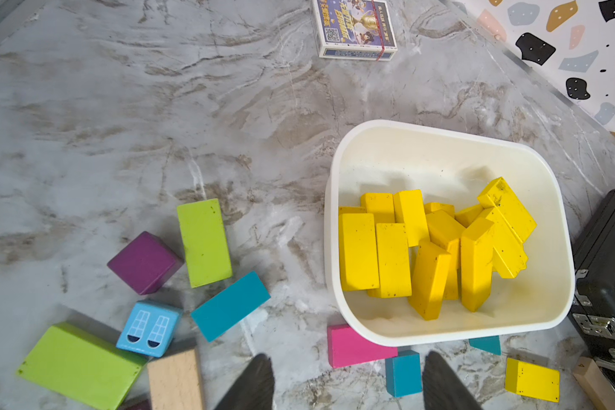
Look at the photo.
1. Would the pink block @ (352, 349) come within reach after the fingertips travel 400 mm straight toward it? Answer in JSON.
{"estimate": true}
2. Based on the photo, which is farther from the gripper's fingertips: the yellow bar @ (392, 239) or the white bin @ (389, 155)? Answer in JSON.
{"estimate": "white bin"}
